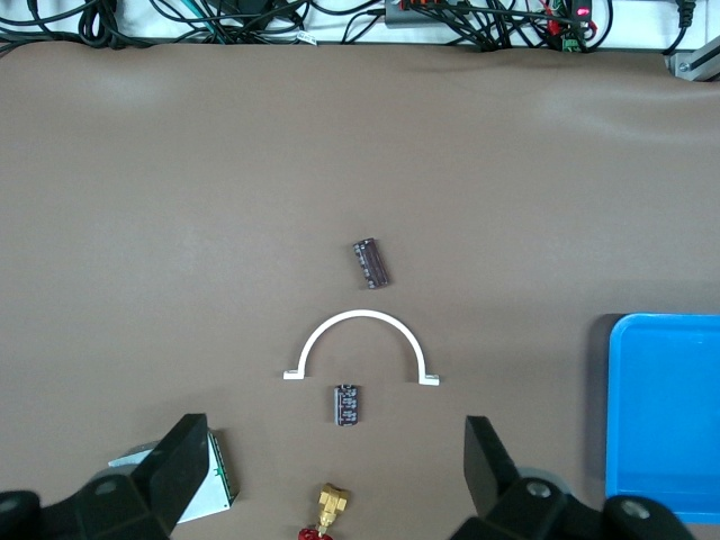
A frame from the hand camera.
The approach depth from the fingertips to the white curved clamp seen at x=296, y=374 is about 15.0 in.
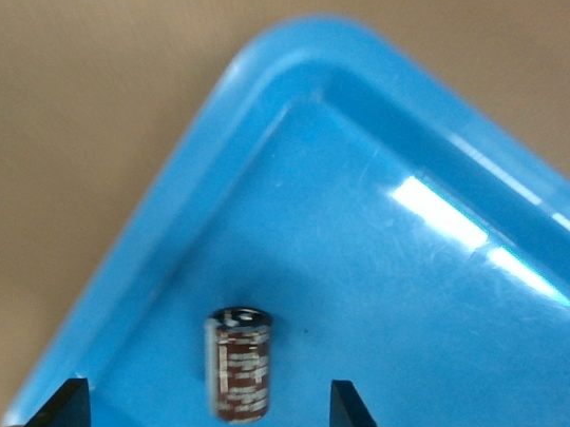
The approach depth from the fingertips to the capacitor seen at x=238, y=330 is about 0.4 in.
